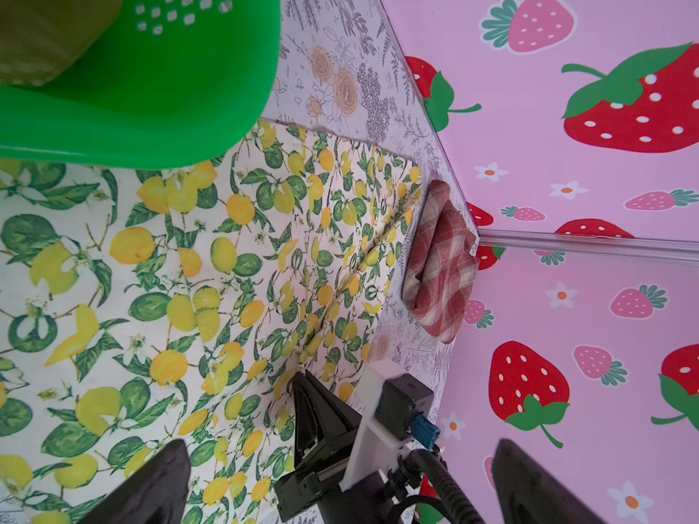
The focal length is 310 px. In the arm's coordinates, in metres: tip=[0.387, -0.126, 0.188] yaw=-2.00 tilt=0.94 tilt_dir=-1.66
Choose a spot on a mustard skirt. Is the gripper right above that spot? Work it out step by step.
Mustard skirt: pixel (0, 36)
Going straight down, the gripper lands at: (123, 330)
Error right in the image ~ -0.036 m
Error up in the image ~ 0.137 m
Image right, in the arm's axes = (cos(yaw), sin(yaw)) = (cos(-2.00), sin(-2.00)) = (-0.416, -0.909)
Image up, in the arm's axes = (-sin(yaw), cos(yaw)) = (0.909, -0.416)
Move = error right * image right + error up * image up = -0.036 * (-0.416, -0.909) + 0.137 * (0.909, -0.416) = (0.140, -0.024) m
Goal = tip + move = (0.387, -0.126) + (0.140, -0.024) = (0.527, -0.150) m
Length of the move = sqrt(0.140**2 + (-0.024)**2) = 0.142 m
Lined up (within 0.02 m)? 0.142 >= 0.02, so no
